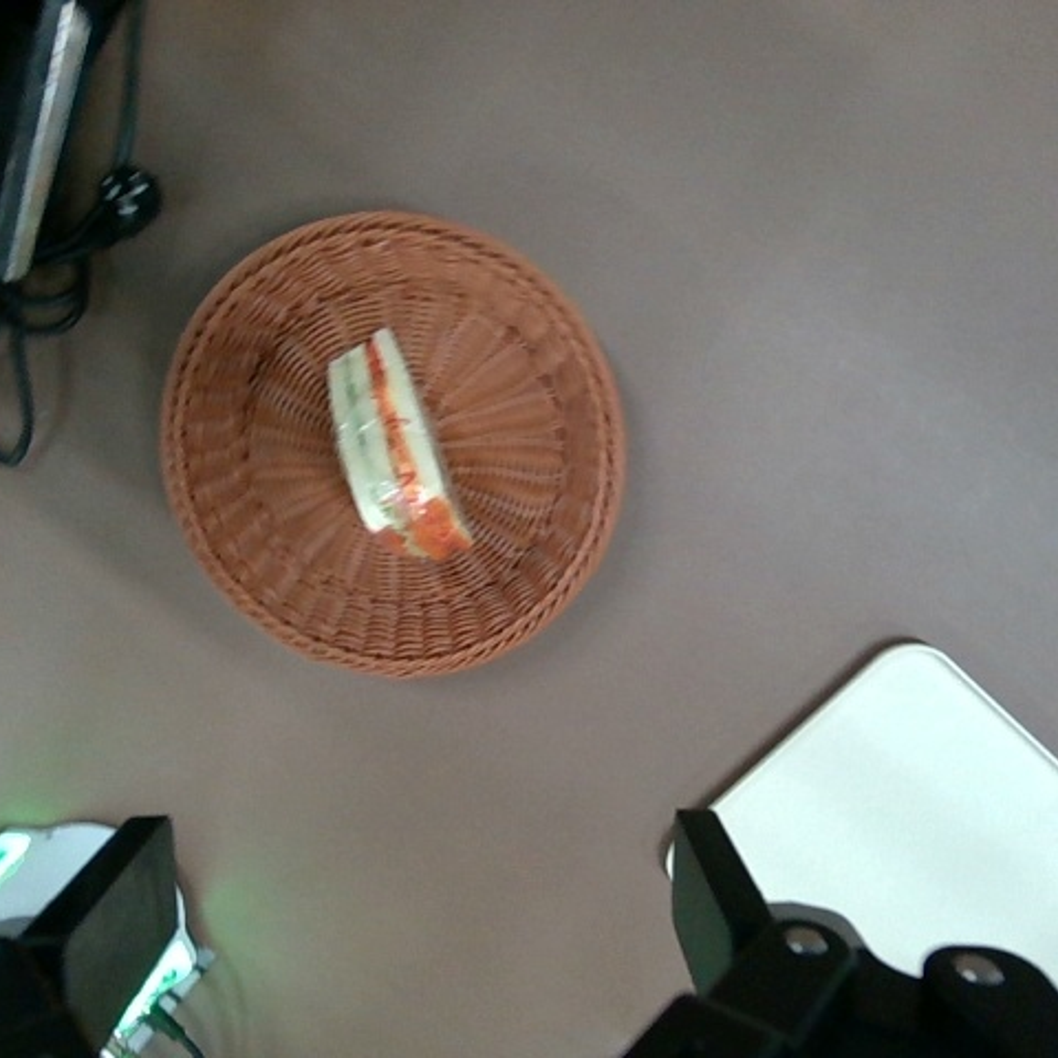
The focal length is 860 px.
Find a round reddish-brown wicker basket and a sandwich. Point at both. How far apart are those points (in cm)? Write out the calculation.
Round reddish-brown wicker basket: at (267, 587), depth ~ 58.1 cm
Sandwich: at (393, 439), depth ~ 49.4 cm
Offset across the image ~ 13.5 cm
Depth offset = 58.1 - 49.4 = 8.7 cm
Straight-line distance = sqrt(offset across the image**2 + depth offset**2) = sqrt(13.5**2 + 8.7**2) = 16.1 cm
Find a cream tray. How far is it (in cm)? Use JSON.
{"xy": [968, 836], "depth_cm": 63.5}
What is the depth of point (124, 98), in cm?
54.6
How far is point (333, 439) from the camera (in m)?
0.570
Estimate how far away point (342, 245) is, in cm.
51.2
